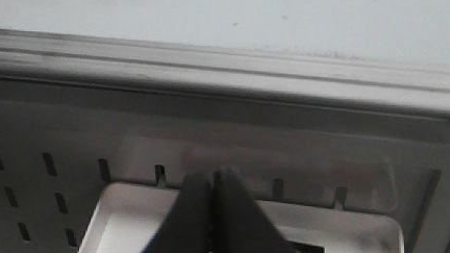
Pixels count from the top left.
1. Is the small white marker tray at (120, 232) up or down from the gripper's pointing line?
It's down in the gripper's frame.
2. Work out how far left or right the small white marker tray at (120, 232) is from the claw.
Approximately 64 mm to the left.
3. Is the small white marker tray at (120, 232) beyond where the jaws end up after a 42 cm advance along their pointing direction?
no
